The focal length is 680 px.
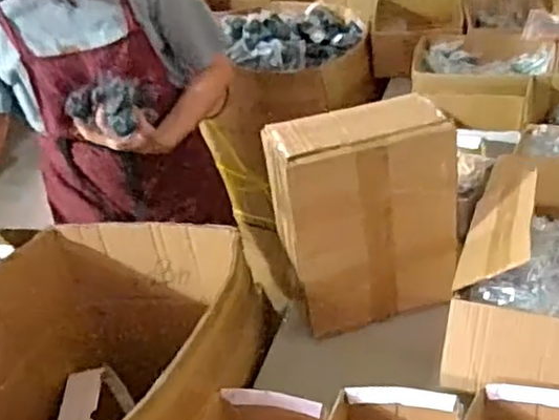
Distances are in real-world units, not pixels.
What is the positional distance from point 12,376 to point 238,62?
1029 mm

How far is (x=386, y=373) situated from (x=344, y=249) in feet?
0.634

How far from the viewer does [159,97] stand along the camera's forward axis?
57.06 inches

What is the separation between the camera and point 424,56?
5.600ft

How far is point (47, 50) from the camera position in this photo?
1378mm

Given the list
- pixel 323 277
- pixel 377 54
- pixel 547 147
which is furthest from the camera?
pixel 377 54

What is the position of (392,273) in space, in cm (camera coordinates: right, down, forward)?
(17.9, 10.0, 103.7)

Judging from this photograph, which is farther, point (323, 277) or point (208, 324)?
point (323, 277)

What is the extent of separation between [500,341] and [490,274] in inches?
3.59

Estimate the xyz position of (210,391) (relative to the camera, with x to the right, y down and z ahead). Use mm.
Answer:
(-89, 244, 903)

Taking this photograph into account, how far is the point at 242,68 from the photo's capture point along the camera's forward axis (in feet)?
6.031

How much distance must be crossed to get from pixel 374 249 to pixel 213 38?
2.196ft

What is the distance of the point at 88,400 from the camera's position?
44.90 inches

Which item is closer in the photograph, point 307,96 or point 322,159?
point 322,159

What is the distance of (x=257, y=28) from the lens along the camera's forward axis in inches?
77.71

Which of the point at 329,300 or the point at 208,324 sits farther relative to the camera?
the point at 329,300

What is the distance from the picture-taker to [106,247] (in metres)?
1.118

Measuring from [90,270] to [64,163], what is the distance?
18.84 inches

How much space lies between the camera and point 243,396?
88.3cm

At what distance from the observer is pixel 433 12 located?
2.127m

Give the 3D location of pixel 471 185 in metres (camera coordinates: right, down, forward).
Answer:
(0.350, -0.043, 1.206)

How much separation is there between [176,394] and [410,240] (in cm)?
41.6

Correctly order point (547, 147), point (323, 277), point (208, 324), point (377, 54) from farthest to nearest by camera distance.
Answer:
point (377, 54)
point (547, 147)
point (323, 277)
point (208, 324)
